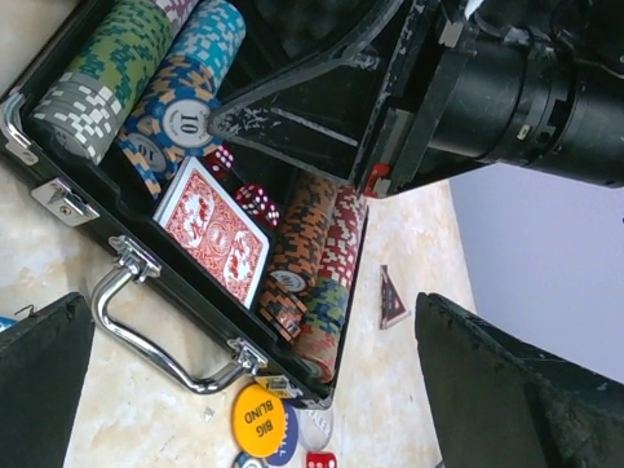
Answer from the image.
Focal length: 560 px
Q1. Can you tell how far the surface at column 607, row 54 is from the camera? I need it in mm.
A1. Depth: 243 millimeters.

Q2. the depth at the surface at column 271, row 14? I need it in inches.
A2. About 16.2 inches.

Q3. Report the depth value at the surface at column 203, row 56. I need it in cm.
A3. Depth: 34.1 centimeters.

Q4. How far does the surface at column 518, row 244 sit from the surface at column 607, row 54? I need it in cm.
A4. They're about 68.3 centimeters apart.

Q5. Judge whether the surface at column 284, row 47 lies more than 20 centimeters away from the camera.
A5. Yes

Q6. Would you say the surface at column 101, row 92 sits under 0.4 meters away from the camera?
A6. Yes

